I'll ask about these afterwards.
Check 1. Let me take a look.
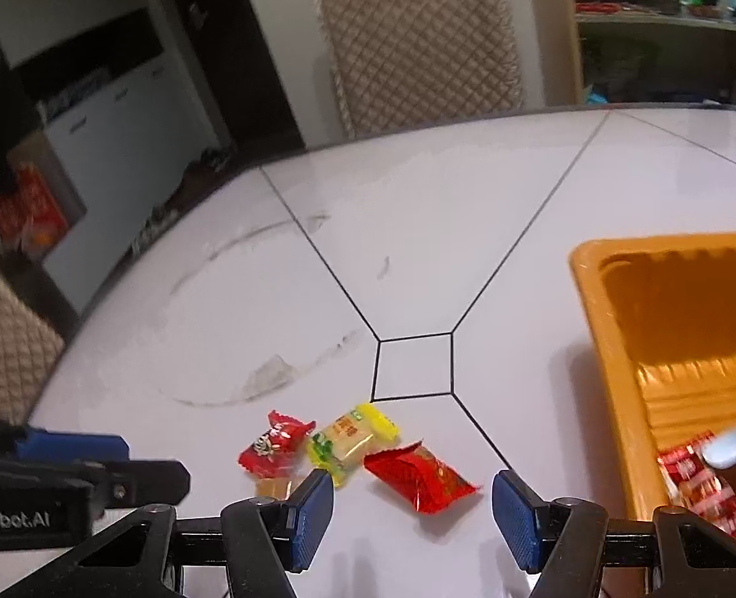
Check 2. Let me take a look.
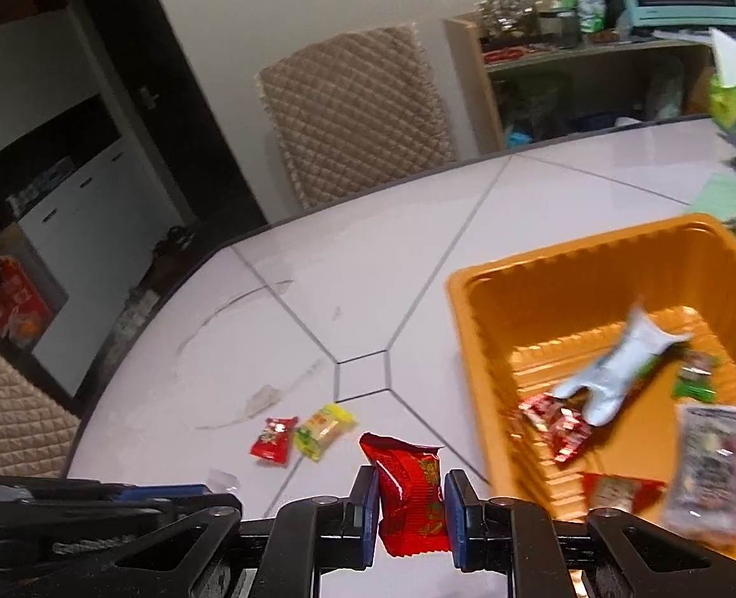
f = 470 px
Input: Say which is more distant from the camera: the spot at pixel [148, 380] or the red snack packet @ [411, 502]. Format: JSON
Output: {"answer": "spot at pixel [148, 380]"}
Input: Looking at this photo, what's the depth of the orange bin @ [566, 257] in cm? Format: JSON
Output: {"answer_cm": 31}
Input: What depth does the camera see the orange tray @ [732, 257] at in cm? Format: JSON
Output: {"answer_cm": 26}
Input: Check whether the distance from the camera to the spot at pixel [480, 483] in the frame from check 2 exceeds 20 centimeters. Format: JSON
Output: {"answer": true}
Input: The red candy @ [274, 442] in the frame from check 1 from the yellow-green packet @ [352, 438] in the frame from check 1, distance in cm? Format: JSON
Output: {"answer_cm": 4}
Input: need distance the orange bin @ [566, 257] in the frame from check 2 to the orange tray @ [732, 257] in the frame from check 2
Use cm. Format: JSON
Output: {"answer_cm": 12}
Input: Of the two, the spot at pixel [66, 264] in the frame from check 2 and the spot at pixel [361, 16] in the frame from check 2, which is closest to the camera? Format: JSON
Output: {"answer": "spot at pixel [361, 16] in the frame from check 2"}
